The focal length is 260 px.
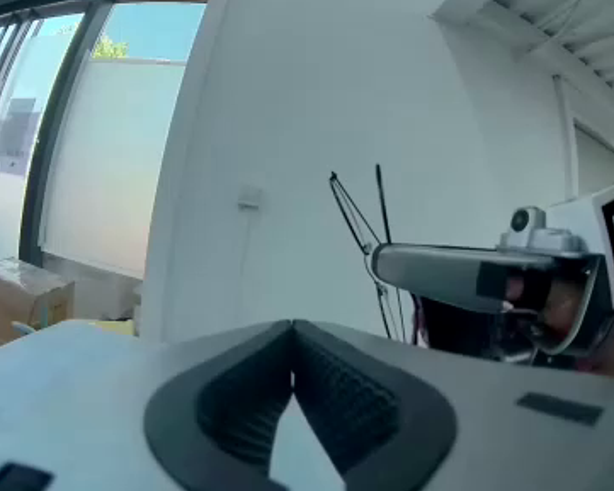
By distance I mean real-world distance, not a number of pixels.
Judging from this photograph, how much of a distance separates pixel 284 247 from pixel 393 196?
0.50m

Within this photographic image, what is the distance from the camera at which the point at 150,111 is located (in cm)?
118.8

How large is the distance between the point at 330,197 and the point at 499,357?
885 mm

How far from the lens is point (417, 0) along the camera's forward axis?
0.98m

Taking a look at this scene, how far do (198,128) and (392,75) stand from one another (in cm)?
91.1

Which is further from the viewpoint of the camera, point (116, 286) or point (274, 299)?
point (116, 286)

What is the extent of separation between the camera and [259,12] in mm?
889

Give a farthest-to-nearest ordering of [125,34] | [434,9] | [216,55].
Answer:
[125,34] → [434,9] → [216,55]

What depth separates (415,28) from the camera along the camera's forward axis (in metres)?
0.99

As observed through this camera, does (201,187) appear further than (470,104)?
No

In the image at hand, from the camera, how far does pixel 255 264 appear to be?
39.02 inches

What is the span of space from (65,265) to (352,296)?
5.983 feet

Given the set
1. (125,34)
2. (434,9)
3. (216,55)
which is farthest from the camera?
(125,34)

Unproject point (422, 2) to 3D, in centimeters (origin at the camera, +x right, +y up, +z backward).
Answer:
(69.0, 132.9, -98.5)

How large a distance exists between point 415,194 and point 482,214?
1.265ft

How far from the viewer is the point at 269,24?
2.959 ft

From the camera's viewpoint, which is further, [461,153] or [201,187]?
[461,153]

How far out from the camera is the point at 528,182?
1144 mm

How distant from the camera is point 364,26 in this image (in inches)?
37.73

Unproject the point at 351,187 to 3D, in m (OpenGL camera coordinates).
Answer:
(0.181, 0.231, -1.014)

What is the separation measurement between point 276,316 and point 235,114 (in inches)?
32.94

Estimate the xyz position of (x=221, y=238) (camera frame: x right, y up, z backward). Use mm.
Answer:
(-329, 21, -966)

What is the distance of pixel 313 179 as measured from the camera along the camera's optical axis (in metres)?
0.99
